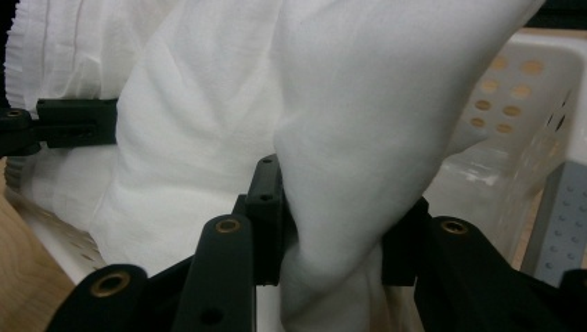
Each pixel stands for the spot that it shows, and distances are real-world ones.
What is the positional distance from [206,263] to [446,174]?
193mm

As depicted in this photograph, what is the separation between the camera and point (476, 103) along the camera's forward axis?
0.590 feet

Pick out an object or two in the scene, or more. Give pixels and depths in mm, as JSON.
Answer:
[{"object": "cloth", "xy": [339, 228], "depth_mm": 71}, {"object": "basket wall", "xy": [511, 139], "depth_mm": 183}]

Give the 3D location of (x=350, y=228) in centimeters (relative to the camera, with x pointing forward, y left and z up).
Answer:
(7.0, -1.4, -1.5)

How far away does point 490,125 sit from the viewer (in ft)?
0.609

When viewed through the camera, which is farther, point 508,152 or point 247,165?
point 508,152

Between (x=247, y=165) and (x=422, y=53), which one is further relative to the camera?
(x=247, y=165)

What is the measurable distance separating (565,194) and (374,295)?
0.084 meters

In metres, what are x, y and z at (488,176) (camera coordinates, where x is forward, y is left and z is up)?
(0.196, -0.129, -0.006)

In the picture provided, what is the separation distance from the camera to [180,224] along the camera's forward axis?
0.376ft

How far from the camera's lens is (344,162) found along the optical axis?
68 millimetres

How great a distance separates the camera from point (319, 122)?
0.232 ft

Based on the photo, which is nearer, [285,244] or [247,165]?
[285,244]

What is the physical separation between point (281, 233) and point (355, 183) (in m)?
0.024

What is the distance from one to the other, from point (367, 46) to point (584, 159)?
0.106 meters

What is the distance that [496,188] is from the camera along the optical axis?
19.1cm

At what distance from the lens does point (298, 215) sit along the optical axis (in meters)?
0.077

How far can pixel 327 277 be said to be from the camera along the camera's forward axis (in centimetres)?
7.5
